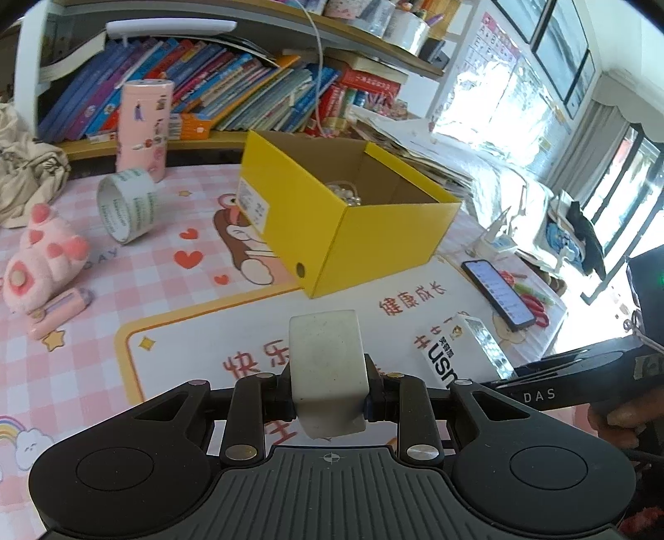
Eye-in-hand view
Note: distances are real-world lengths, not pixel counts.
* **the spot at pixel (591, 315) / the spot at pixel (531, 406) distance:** 3674 millimeters.
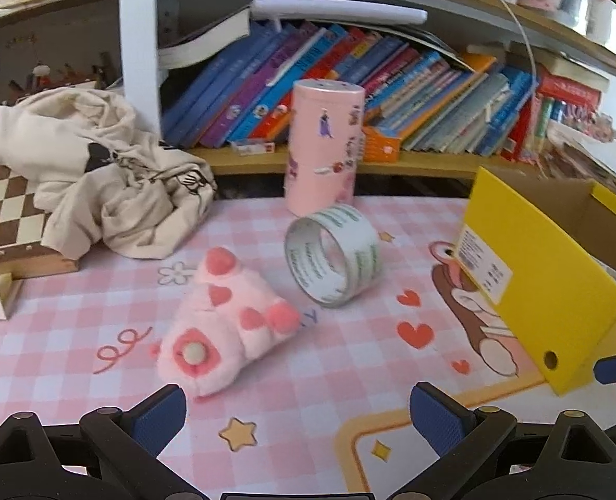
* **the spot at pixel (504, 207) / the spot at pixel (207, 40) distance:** 391 millimeters.
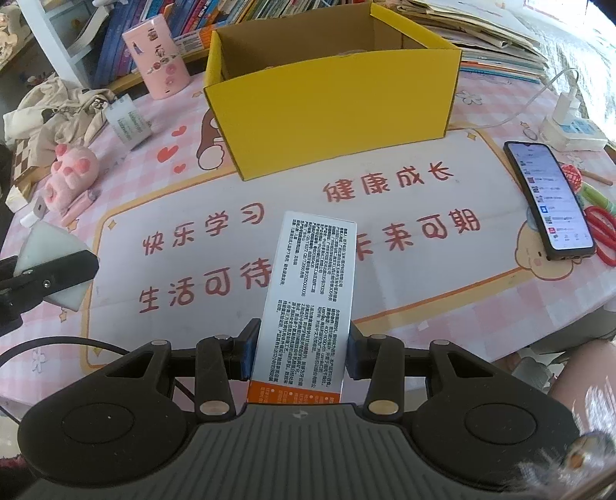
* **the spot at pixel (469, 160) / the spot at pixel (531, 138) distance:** 145 millimeters.
